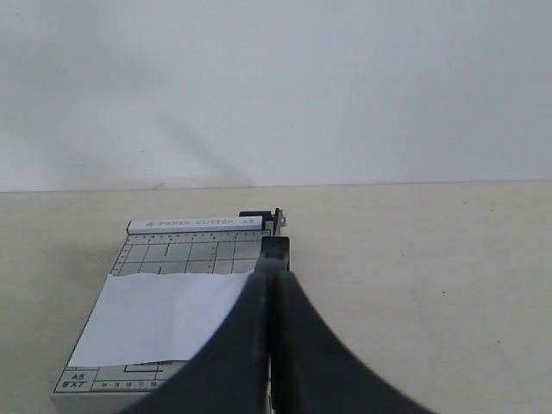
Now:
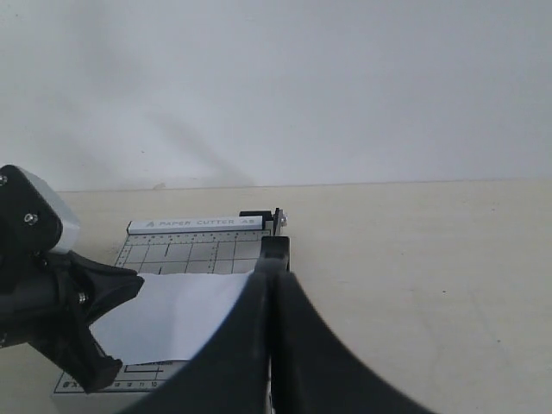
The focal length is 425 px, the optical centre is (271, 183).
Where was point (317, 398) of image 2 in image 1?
on the gripper
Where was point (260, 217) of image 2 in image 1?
[259, 217]
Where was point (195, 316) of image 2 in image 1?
[195, 316]
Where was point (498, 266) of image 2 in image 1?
[499, 266]
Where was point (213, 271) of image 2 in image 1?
[213, 271]
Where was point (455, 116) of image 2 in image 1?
[456, 117]
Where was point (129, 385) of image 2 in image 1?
[129, 385]
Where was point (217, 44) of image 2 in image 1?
[218, 44]
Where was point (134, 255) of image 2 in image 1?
[133, 255]
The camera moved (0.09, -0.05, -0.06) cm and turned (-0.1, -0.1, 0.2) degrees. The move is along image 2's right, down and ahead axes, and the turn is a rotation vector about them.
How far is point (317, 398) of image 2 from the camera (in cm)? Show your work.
Same point in image 1: it moves with the camera, so can't triangulate
Depth by eye ≈ 6.3 cm
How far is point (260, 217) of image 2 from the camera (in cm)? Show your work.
Same point in image 1: (259, 217)
Lens distortion: small
Without the rotation = (259, 217) rotated by (0.1, 0.1, -0.2) degrees = (260, 216)
Parallax in y = 216 - 217 = -1 px, too small to triangulate
Depth by eye ≈ 51.1 cm
